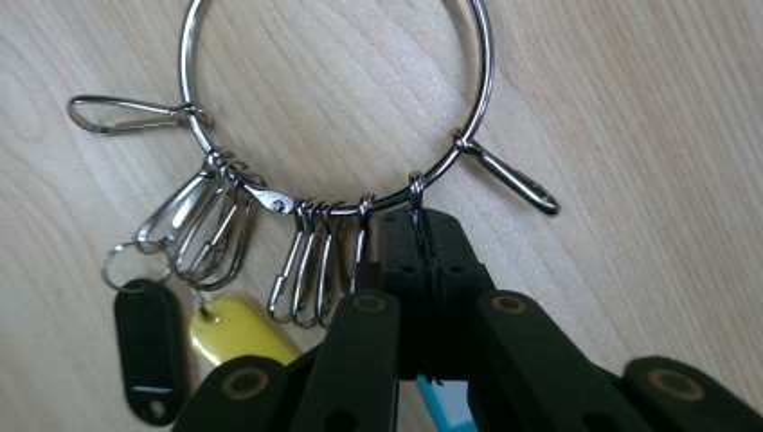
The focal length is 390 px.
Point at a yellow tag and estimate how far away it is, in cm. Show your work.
Location: (236, 328)
Endpoints: (189, 334), (279, 329)
Apparent size = √((279 - 189)² + (334 - 329)²) = 90 px
Physical size ≈ 2.7 cm
Distance from the camera = focal length · physical size / apparent size = 390 · 2.7 / 90 = 11.7 cm
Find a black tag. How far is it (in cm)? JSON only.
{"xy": [148, 346], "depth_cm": 11.8}
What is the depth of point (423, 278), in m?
0.081
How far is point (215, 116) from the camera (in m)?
0.115
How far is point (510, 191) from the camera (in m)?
0.117
